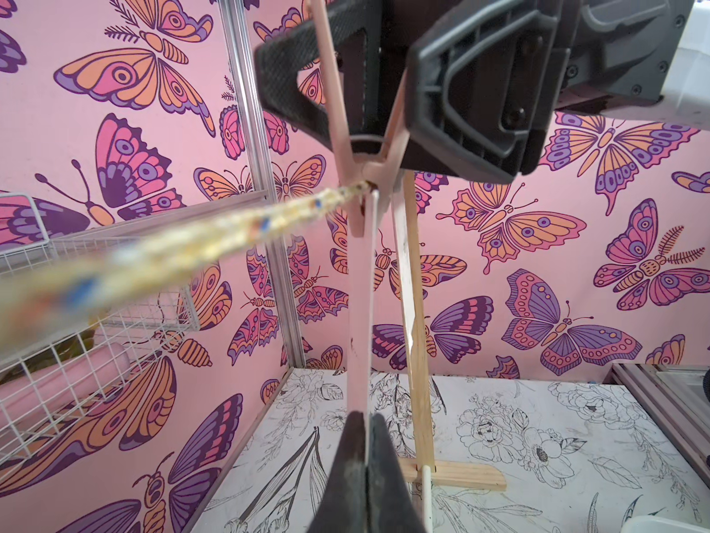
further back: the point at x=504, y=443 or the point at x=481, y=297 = point at x=481, y=297
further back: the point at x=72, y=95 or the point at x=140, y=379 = point at x=140, y=379
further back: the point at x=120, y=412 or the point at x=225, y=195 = point at x=225, y=195
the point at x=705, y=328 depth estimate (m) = 0.556
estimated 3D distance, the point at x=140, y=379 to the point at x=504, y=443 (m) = 0.566
